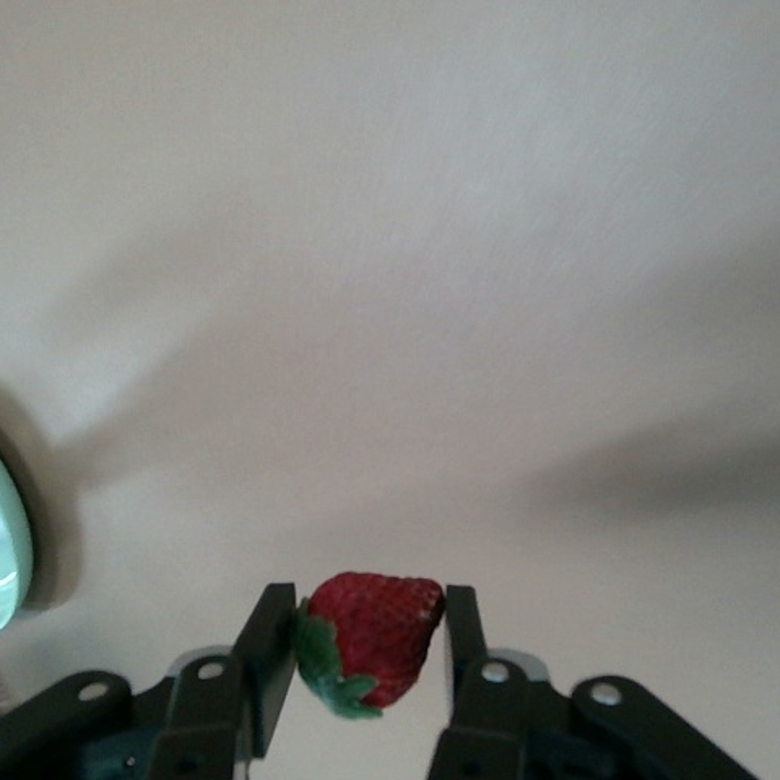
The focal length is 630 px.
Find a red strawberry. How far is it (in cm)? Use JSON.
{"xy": [364, 629], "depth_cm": 13.3}
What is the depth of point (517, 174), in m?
0.23
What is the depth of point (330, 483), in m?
0.31
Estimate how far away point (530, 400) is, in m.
0.25
